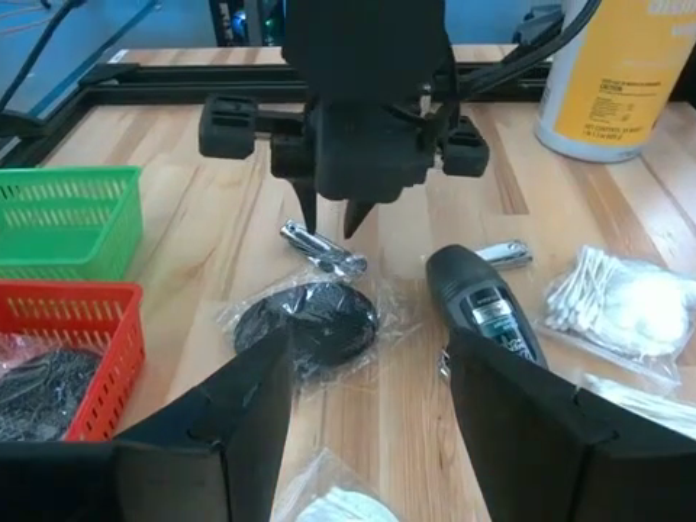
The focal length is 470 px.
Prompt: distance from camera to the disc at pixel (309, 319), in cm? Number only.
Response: 31.9

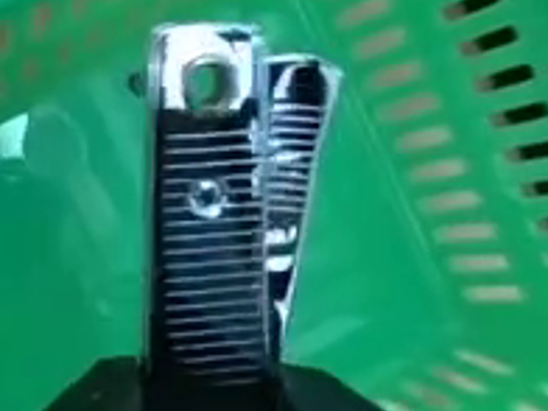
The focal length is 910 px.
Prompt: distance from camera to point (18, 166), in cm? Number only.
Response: 17.3

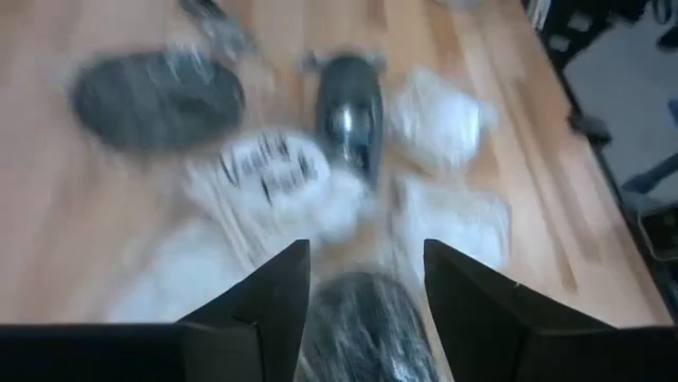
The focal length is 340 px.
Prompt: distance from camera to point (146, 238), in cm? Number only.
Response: 17.9

